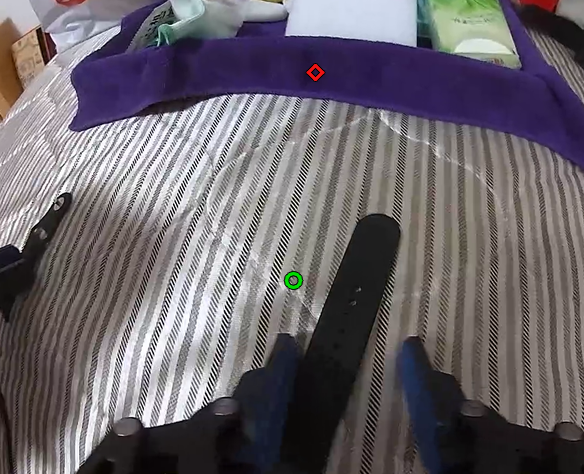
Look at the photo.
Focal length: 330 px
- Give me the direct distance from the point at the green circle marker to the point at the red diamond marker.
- 12.2 centimetres
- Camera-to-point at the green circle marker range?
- 13.8 centimetres
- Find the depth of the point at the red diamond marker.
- 17.8 centimetres
